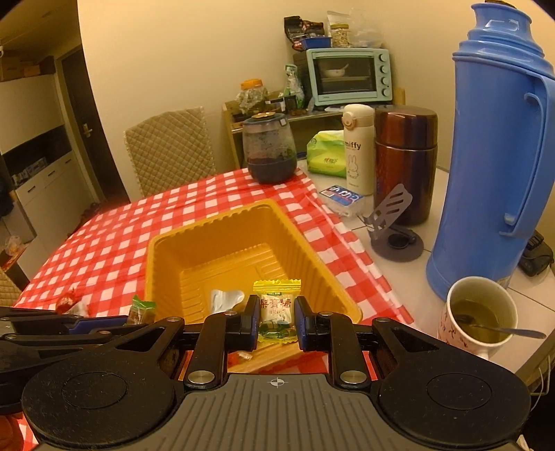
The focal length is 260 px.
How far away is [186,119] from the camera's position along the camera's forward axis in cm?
110.7

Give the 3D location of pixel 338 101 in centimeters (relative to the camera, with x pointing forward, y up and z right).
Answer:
(110.3, 66.7, 29.9)

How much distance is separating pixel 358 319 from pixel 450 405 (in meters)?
0.181

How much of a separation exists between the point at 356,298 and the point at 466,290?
13.8 centimetres

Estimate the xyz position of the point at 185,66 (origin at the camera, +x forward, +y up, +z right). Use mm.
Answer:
(1109, 938, -496)

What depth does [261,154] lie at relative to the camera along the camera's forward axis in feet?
1.870

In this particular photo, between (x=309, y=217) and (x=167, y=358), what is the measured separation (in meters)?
0.411

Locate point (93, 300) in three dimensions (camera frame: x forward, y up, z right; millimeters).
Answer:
(376, -110, -332)

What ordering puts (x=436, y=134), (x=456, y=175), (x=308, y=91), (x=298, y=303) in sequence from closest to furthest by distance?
(x=298, y=303) < (x=456, y=175) < (x=436, y=134) < (x=308, y=91)

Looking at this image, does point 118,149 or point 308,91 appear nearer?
point 308,91

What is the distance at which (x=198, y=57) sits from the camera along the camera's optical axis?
1.099 meters

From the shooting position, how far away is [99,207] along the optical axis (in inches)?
103.54

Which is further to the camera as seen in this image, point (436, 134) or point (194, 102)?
point (194, 102)

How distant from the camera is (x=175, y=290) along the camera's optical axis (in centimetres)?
35.4

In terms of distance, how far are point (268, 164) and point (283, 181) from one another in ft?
0.197

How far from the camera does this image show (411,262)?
0.347m

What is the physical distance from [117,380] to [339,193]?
47.2 centimetres

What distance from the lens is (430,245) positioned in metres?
0.366

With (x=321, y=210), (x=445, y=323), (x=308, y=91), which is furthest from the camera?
(x=308, y=91)

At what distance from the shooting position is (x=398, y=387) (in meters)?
0.050

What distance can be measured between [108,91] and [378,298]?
161.2cm

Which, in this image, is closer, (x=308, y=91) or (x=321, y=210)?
(x=321, y=210)

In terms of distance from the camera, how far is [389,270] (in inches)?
13.53
